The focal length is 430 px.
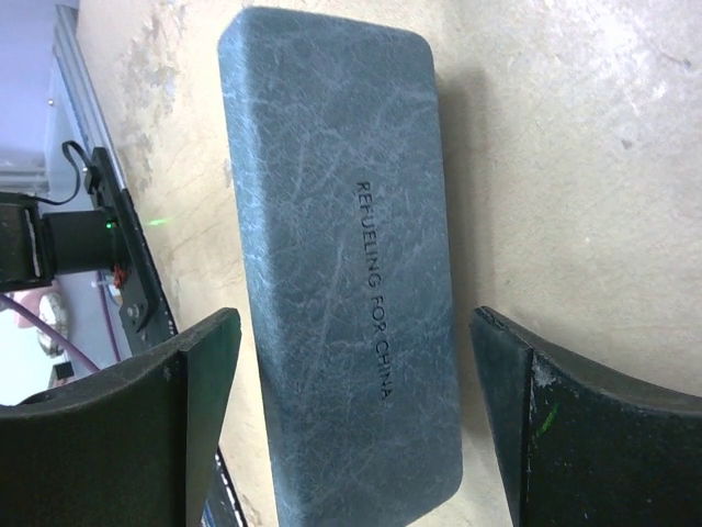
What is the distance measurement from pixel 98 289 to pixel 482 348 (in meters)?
0.55

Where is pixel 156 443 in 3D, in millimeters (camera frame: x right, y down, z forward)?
(-42, 36, 88)

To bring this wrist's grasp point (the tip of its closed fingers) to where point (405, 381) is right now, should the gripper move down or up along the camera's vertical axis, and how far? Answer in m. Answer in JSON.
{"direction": "down", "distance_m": 0.020}

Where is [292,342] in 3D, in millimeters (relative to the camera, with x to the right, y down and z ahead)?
(-18, 20, 116)

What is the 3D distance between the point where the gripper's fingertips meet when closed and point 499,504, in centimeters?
10.0

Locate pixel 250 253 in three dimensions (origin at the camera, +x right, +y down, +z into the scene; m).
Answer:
(-0.029, -0.004, 0.116)

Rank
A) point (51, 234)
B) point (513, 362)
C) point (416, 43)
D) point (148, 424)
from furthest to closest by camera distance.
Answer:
point (51, 234) → point (416, 43) → point (513, 362) → point (148, 424)

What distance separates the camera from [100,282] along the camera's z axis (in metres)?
0.53

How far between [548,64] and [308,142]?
81mm

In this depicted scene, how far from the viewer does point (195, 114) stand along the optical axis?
30.8 centimetres

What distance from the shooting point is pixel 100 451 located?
69 millimetres

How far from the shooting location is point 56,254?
15.70 inches

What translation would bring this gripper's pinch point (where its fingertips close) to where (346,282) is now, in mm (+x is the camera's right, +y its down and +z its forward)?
(-2, -12, -26)

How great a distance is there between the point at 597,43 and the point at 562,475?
0.383ft

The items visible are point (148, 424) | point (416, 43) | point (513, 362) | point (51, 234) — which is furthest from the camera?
point (51, 234)

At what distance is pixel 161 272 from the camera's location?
1.324 ft

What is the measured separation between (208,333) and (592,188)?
4.74 inches

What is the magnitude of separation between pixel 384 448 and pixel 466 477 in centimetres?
6.8

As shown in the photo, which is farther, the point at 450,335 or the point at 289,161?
the point at 450,335

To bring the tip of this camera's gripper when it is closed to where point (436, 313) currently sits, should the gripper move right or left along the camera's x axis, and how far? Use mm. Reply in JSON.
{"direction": "right", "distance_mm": 27}

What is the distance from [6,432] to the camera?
51 millimetres

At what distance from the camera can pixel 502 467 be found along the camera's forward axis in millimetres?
119

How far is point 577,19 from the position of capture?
0.412ft

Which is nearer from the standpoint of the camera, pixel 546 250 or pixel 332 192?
pixel 332 192

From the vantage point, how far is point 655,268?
0.12 meters

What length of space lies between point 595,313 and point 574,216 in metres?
0.03
